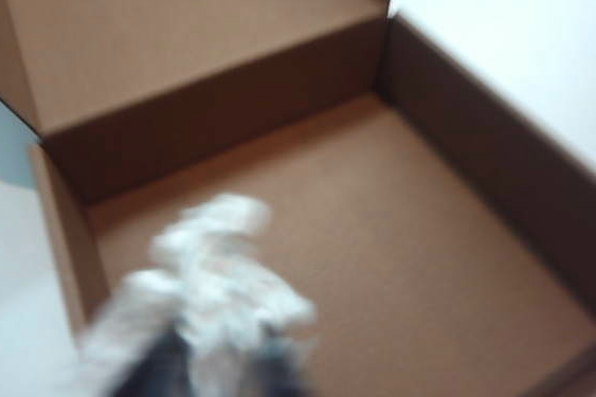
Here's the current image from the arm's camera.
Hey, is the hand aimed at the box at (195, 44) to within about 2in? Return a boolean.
true
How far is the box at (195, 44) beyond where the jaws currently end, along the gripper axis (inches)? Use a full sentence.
The forward distance from the fingertips along the approach axis to the box at (195, 44) is 7.2in.
